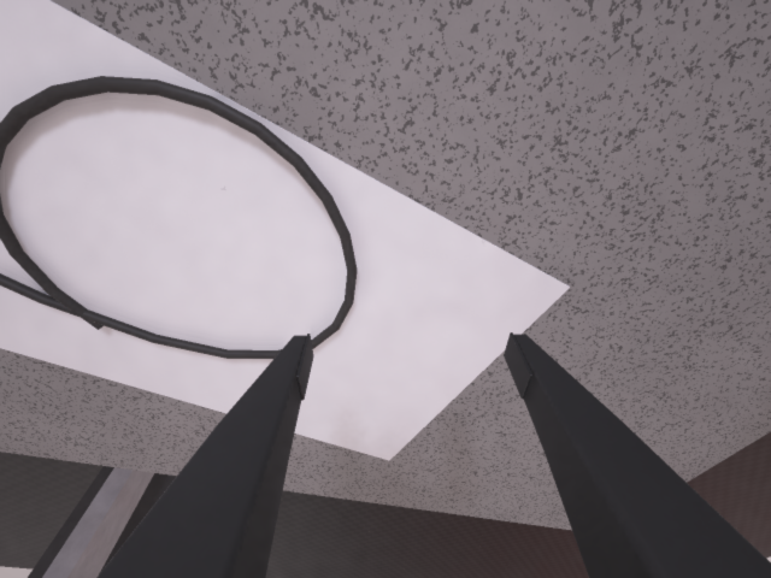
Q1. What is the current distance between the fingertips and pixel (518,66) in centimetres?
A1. Looks like 12.4 cm.

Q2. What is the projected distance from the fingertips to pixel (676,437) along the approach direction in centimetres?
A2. 8.0 cm forward.

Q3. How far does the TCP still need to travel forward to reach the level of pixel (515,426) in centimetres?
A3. Pixel (515,426) is 8.1 cm ahead.

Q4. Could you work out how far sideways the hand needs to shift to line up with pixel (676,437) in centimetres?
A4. My estimate is 25.0 cm right.

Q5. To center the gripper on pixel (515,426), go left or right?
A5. I'd say right.

